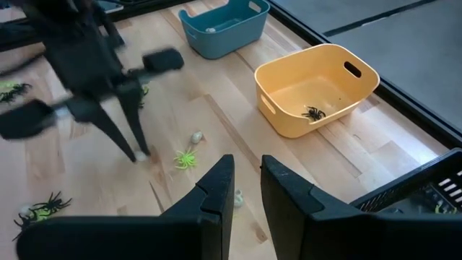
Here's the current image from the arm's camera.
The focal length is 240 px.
Query: To start with the leftmost of the two items in the image, which should the arm pick up, the yellow-green spider at x=185, y=158 or the dark spider at x=313, y=112?
Result: The yellow-green spider.
Query: If the camera were rotated 180 degrees about its viewing axis, would the yellow-green spider at x=185, y=158 appear to the left of the gripper?
Result: No.
